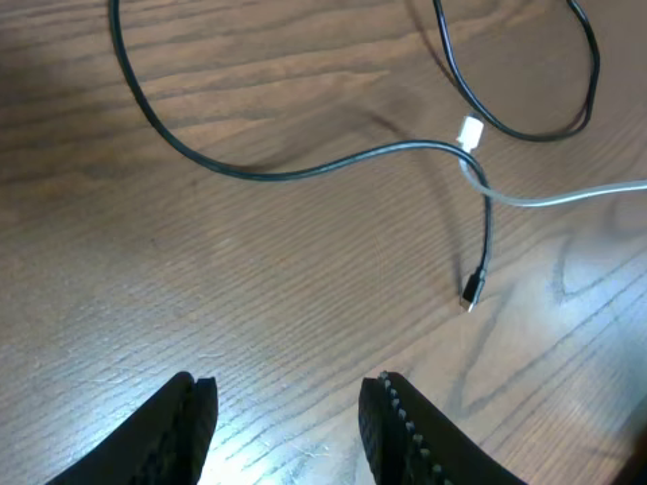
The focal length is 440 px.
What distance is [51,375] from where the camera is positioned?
0.192 metres

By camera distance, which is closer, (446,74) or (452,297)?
(452,297)

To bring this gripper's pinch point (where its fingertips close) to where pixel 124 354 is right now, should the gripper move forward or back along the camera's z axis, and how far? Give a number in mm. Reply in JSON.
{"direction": "forward", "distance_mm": 113}

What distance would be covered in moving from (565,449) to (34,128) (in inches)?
16.59

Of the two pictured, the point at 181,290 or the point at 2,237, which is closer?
the point at 2,237

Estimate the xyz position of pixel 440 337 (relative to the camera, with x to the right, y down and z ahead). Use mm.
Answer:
(79, 65, 305)

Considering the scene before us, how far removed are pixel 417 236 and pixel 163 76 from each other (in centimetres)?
18.8

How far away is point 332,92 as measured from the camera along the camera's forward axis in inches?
11.14

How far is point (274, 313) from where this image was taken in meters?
0.248

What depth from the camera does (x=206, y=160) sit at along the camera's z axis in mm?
237

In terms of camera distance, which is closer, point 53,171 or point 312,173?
point 53,171

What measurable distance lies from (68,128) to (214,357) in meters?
0.138

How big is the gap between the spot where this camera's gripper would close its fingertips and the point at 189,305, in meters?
0.145

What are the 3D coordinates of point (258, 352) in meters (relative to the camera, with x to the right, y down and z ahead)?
(-0.037, 0.061, 0.242)

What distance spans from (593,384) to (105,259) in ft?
1.272

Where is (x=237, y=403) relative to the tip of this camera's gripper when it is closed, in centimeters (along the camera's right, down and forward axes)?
(-3.8, 5.3, 13.8)

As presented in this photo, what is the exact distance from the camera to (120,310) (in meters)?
0.209

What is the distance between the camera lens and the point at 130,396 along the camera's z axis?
0.680ft

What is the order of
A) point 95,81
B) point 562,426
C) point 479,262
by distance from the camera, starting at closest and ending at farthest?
point 95,81 < point 479,262 < point 562,426

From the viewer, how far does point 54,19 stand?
0.680 ft

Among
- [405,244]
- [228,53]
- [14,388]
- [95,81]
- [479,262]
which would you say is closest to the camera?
[14,388]

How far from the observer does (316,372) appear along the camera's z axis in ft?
0.845

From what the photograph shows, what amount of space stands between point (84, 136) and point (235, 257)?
0.323 ft

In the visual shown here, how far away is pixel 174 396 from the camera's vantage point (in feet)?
0.258

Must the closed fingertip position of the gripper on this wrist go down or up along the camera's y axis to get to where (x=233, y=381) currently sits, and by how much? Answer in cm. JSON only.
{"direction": "down", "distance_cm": 4.1}

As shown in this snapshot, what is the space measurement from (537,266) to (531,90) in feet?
0.483

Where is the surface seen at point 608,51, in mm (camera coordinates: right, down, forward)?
(274, -184, 441)
